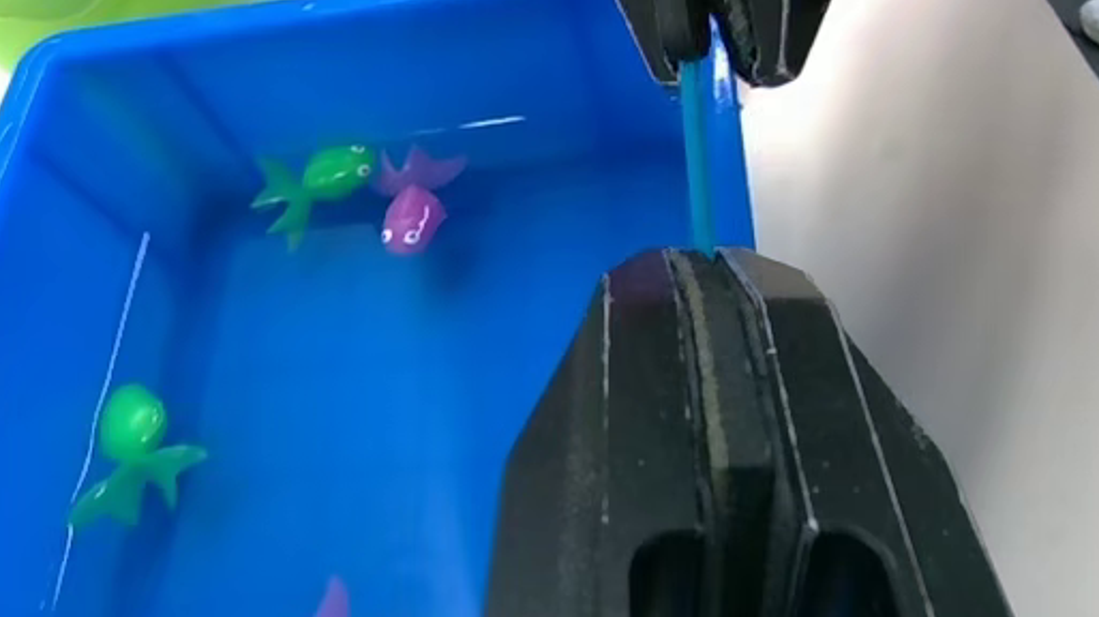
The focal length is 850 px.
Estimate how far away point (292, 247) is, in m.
0.265
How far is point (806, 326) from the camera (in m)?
0.069
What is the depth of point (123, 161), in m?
0.246
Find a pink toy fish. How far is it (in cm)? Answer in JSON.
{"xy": [414, 215], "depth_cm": 24.7}
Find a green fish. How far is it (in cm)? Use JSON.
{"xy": [133, 412], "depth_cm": 22.4}
